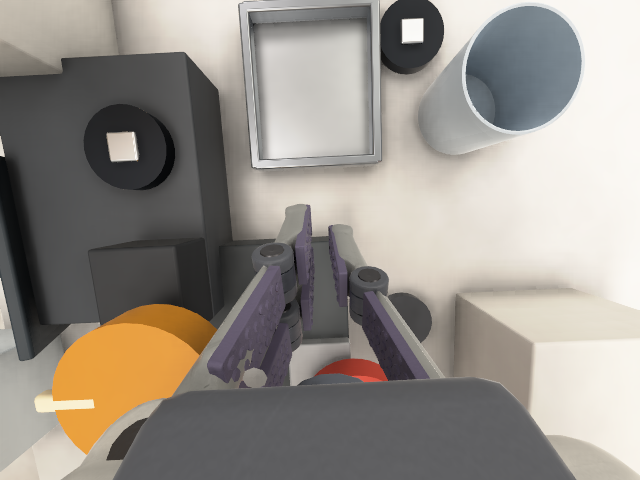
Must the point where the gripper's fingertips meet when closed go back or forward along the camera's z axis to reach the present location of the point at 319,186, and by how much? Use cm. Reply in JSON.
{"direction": "forward", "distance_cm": 9.4}

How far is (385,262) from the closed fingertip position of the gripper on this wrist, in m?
0.121

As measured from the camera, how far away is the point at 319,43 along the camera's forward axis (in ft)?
0.669

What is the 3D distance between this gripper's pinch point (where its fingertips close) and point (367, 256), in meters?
0.112

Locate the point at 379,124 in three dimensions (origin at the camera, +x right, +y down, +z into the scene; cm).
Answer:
(4.7, -9.1, 19.9)

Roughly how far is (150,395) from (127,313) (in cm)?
3.7

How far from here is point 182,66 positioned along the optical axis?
0.163m

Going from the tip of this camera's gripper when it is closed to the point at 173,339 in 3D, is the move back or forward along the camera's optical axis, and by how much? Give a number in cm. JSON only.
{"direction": "back", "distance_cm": 3.0}

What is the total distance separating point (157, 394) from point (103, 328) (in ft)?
0.115

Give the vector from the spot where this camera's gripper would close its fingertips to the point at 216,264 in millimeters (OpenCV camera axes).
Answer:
(-80, 11, 61)

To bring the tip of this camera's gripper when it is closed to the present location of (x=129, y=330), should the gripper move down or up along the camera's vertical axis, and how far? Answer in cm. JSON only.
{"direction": "down", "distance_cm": 2.9}

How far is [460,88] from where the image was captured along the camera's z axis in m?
0.148

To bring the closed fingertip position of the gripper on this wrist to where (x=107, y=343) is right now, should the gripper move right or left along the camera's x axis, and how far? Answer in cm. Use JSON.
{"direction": "left", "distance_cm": 8.7}

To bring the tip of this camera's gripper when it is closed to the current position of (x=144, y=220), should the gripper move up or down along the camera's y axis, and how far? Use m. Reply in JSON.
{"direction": "up", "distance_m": 0.021}

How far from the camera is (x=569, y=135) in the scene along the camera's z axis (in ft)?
0.726

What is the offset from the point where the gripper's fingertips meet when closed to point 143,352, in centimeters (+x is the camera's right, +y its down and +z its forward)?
(-7.3, 3.8, -2.9)

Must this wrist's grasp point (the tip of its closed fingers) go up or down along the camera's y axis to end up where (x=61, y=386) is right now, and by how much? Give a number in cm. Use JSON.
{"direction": "down", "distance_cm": 5.3}

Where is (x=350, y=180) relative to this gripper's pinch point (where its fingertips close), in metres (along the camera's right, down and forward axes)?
(0.026, -0.061, 0.094)

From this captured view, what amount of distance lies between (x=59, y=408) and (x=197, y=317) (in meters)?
0.064

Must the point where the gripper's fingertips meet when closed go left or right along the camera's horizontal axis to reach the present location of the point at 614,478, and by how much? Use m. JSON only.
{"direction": "right", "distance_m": 0.035}
